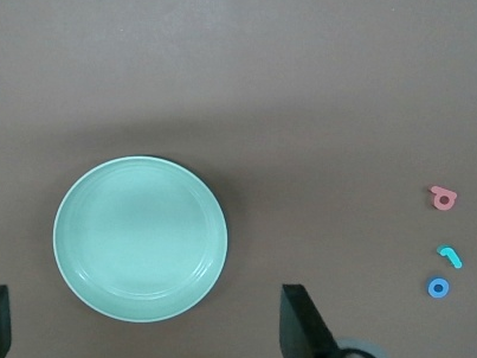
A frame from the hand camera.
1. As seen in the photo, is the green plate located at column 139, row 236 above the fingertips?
Yes.
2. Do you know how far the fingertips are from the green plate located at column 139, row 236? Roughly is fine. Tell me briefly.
Close to 0.39 m.
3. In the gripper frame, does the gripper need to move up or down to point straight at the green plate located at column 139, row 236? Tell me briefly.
You'd move down.
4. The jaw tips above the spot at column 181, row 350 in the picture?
Yes.
